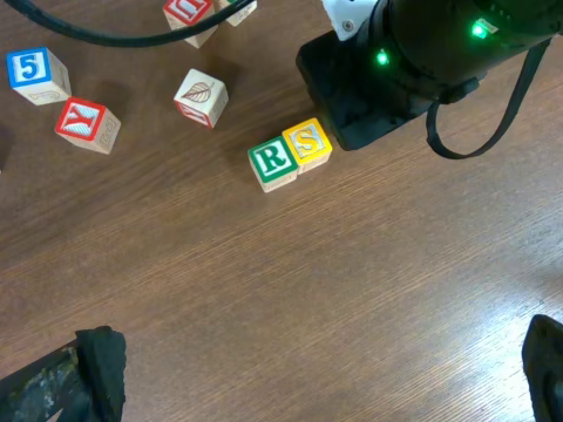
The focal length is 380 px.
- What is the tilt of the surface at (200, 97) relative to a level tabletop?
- Roughly 1°
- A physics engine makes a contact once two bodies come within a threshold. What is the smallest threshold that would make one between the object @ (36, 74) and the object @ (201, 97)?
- Roughly 9.0cm
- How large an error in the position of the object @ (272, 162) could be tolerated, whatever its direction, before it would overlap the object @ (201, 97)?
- Roughly 4.4cm
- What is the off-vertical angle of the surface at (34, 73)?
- Roughly 88°
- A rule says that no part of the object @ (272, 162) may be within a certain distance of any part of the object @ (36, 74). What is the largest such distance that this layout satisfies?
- Roughly 15.8cm
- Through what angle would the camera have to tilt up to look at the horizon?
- Roughly 80°
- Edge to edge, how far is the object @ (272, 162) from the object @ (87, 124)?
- Roughly 11.0cm
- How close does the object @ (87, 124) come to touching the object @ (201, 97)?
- Roughly 4.9cm
